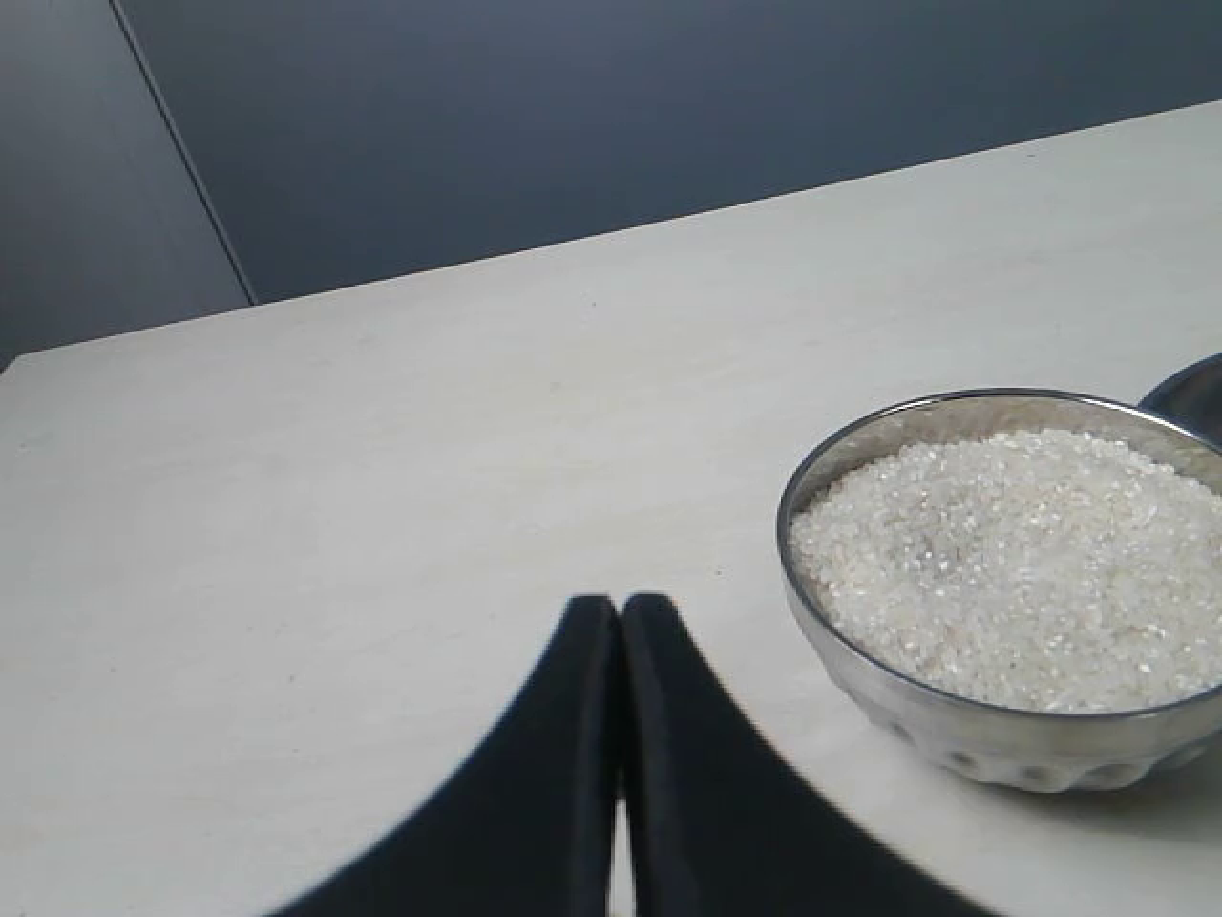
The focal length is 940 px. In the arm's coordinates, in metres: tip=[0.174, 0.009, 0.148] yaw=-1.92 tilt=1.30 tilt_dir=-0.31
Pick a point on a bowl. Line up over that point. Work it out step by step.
Bowl: at (993, 717)
Spot straight below the gripper: below the image
Error right in the image ≈ 0.075 m
Error up in the image ≈ 0.062 m
Image right, in the arm's axes = (cos(yaw), sin(yaw)) = (cos(-1.92), sin(-1.92)) = (-0.342, -0.940)
Image up, in the arm's axes = (-sin(yaw), cos(yaw)) = (0.940, -0.342)
Move = error right * image right + error up * image up = 0.075 * (-0.342, -0.940) + 0.062 * (0.940, -0.342) = (0.033, -0.092) m
Target = tip + move = (0.174, 0.009) + (0.033, -0.092) = (0.207, -0.083) m
Length of the move = sqrt(0.033^2 + (-0.092)^2) = 0.098 m
Lined up before moving (within 0.02 m)? 0.098 >= 0.02, so no
